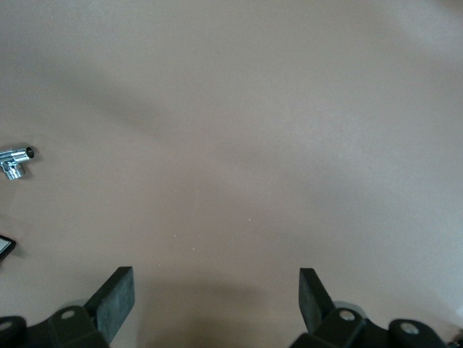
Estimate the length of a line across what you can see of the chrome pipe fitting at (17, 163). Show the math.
Real size ≈ 3.5 cm
Opposite edges: (14, 149), (21, 176)
Size in the image = √((21 − 14)² + (176 − 149)²) = 28 px
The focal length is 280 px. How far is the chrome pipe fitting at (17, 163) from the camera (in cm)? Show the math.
Depth = focal length × real size ÷ size in the image = 280 × 3.5 ÷ 28 = 35.0 cm
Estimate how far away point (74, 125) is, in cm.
34.9
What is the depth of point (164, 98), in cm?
35.0
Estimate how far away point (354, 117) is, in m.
0.383
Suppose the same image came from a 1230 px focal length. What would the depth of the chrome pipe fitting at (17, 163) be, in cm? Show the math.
Depth = focal length × real size ÷ size in the image = 1230 × 3.5 ÷ 28 = 153.8 cm
